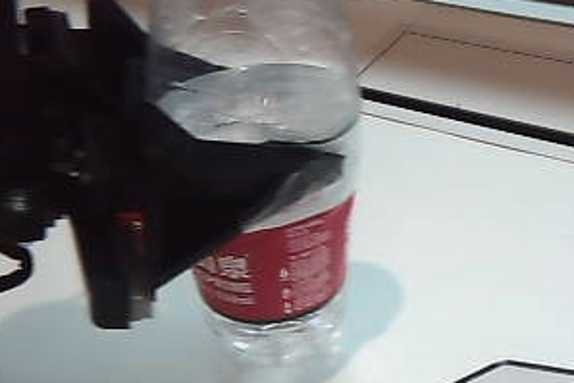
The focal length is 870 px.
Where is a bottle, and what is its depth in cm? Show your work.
Pixel: (245, 2)
Opposite edges: (160, 106), (359, 106)
Span in pixels = 359 - 160 = 199 px
True span: about 6.6 cm
Depth = focal length * true span / span in pixels = 870 * 6.6 / 199 = 28.9 cm
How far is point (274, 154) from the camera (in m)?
0.29
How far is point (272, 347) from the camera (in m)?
0.39
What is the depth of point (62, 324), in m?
0.47
